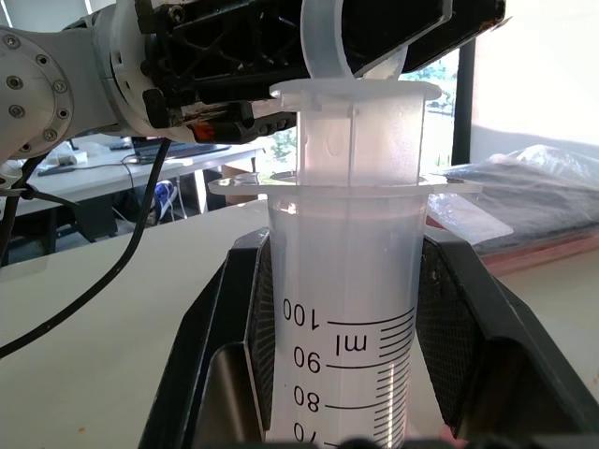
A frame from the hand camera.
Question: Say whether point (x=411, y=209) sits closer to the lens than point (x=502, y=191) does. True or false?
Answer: True

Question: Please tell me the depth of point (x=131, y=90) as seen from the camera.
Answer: I'd say 16.5 cm.

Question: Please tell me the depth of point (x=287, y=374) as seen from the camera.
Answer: Approximately 9.0 cm.

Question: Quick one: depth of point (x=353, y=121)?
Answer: It's roughly 7.3 cm from the lens.

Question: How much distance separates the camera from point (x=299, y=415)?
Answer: 9.0 cm or so.

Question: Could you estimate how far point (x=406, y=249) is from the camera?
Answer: It's about 7.8 cm away.

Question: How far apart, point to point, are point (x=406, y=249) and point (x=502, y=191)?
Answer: Close to 46.7 cm.

